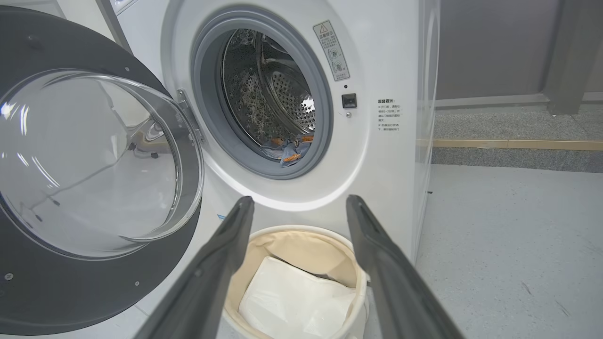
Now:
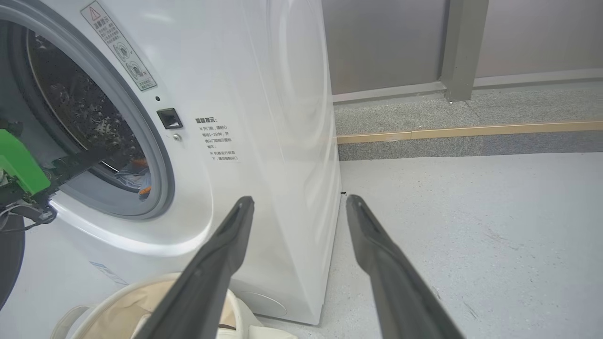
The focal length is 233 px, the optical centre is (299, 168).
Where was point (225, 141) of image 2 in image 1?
[394, 117]
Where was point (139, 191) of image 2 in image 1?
[281, 159]
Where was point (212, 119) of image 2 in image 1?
[391, 100]
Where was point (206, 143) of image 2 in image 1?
[378, 117]
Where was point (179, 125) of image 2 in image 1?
[354, 105]
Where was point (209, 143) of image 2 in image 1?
[381, 118]
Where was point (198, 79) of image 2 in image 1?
[391, 73]
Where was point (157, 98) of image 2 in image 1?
[345, 86]
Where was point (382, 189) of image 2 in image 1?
[471, 193]
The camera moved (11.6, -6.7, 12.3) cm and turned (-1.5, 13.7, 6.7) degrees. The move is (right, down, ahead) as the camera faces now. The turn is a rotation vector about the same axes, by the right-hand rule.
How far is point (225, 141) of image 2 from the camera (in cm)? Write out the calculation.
Match in image 1: (394, 117)
Lens distortion: small
Without the rotation = (394, 117) rotated by (1.5, -13.7, -6.7) degrees = (328, 107)
Shift in x = 328 - 225 = 103 px
Pixels from centre = 328 - 299 = 29 px
Depth = (focal length * move right - pixels from centre * move ahead) / shift = (233 * 11.6 - 29 * 12.3) / 103 = (2702.8 - 356.7) / 103 = 2346.1 / 103 = 22.8 cm
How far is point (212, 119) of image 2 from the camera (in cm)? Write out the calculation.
Match in image 1: (391, 100)
Lens distortion: small
Without the rotation = (391, 100) rotated by (1.5, -13.7, -6.7) degrees = (323, 91)
Shift in x = 323 - 212 = 111 px
Pixels from centre = 323 - 299 = 24 px
Depth = (focal length * move right - pixels from centre * move ahead) / shift = (233 * 11.6 - 24 * 12.3) / 111 = (2702.8 - 295.2) / 111 = 2407.6 / 111 = 21.7 cm
